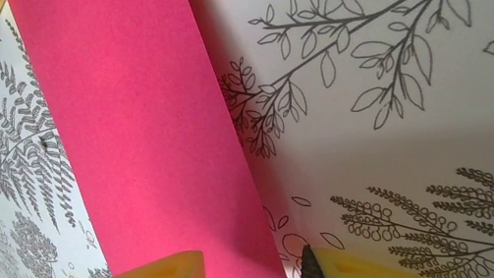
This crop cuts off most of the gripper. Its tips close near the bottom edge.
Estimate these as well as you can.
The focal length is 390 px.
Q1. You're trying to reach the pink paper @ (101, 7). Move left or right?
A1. Left.

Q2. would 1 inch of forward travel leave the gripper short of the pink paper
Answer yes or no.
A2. Yes

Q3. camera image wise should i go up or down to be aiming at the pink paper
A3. It has to go up to point at the pink paper.

